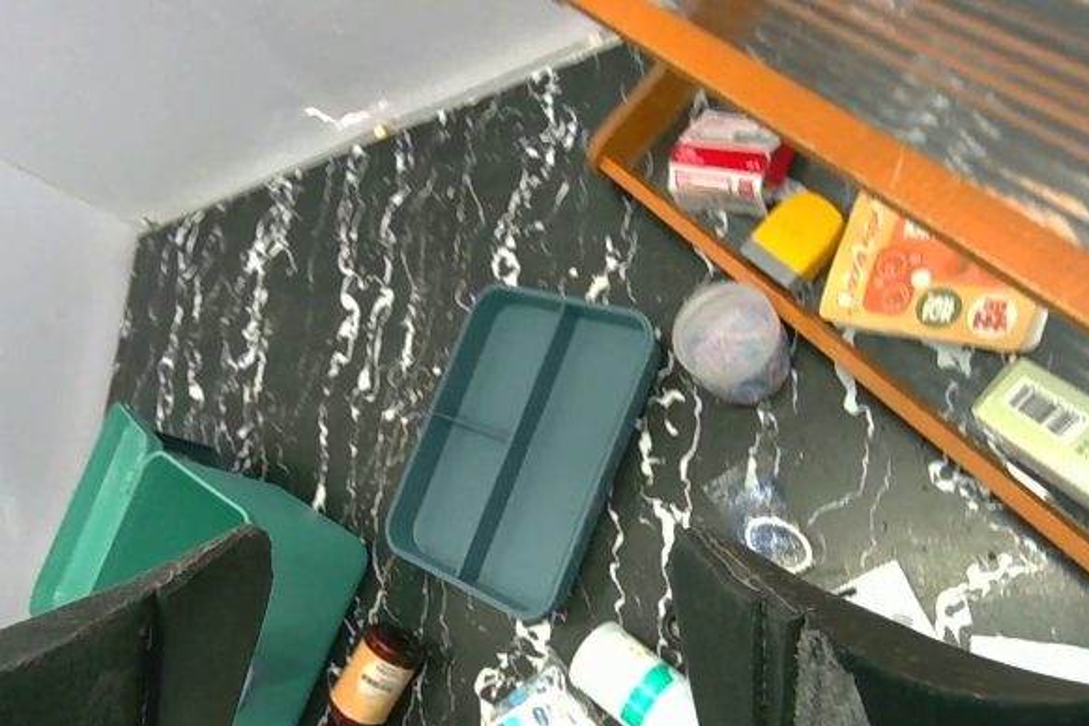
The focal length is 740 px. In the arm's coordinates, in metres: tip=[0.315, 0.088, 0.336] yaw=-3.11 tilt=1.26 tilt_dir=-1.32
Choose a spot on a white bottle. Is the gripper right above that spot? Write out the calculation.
White bottle: pixel (618, 672)
Spot straight below the gripper: (810, 634)
Gap right in the image ≈ -0.097 m
Gap up in the image ≈ -0.019 m
Image right, in the arm's axes = (cos(yaw), sin(yaw)) = (cos(-3.11), sin(-3.11)) = (-1.000, -0.032)
Image up, in the arm's axes = (-sin(yaw), cos(yaw)) = (0.032, -1.000)
Move = gap right · image right + gap up · image up = -0.097 · (-1.000, -0.032) + (-0.019) · (0.032, -1.000) = (0.096, 0.022) m
New position = tip + move = (0.315, 0.088) + (0.096, 0.022) = (0.411, 0.110) m
Length of the move = √(0.096² + 0.022²) = 0.098 m
Lined up (within 0.02 m)? 0.098 ≥ 0.02, so no
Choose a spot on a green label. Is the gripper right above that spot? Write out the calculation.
Green label: pixel (661, 674)
Spot straight below the gripper: (810, 634)
Gap right in the image ≈ -0.074 m
Gap up in the image ≈ -0.021 m
Image right, in the arm's axes = (cos(yaw), sin(yaw)) = (cos(-3.11), sin(-3.11)) = (-1.000, -0.032)
Image up, in the arm's axes = (-sin(yaw), cos(yaw)) = (0.032, -1.000)
Move = gap right · image right + gap up · image up = -0.074 · (-1.000, -0.032) + (-0.021) · (0.032, -1.000) = (0.073, 0.023) m
New position = tip + move = (0.315, 0.088) + (0.073, 0.023) = (0.388, 0.111) m
Length of the move = √(0.073² + 0.023²) = 0.077 m
Lined up (within 0.02 m)? 0.077 ≥ 0.02, so no
